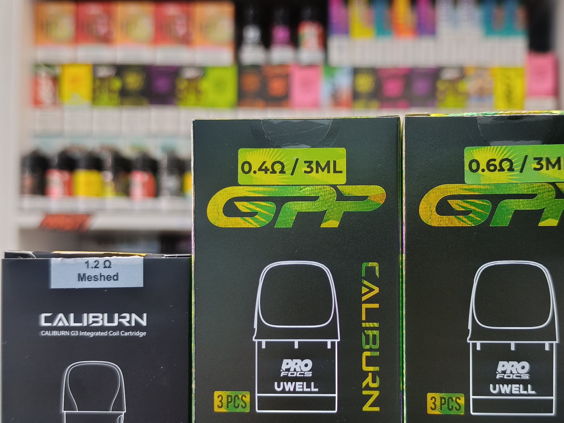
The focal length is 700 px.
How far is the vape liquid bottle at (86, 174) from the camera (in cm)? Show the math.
Endpoints: (88, 151), (88, 197)
Real span ≈ 5.8 cm
Apparent span = 197 − 151 = 46 px
Depth = focal length × real span ÷ apparent span = 700 × 5.8 ÷ 46 = 88.3 cm
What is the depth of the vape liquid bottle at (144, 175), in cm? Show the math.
Endpoints: (141, 151), (142, 198)
Real span ≈ 6.1 cm
Apparent span = √((142 − 141)² + (198 − 151)²) = 47 px
Depth = focal length × real span ÷ apparent span = 700 × 6.1 ÷ 47 = 90.9 cm
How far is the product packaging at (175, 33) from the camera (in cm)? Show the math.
Endpoints: (173, 1), (173, 64)
Real span ≈ 8.4 cm
Apparent span = 64 − 1 = 63 px
Depth = focal length × real span ÷ apparent span = 700 × 8.4 ÷ 63 = 93.3 cm
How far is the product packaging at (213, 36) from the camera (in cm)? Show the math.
Endpoints: (213, 0), (213, 65)
Real span ≈ 8.6 cm
Apparent span = 65 − 0 = 65 px
Depth = focal length × real span ÷ apparent span = 700 × 8.6 ÷ 65 = 92.6 cm
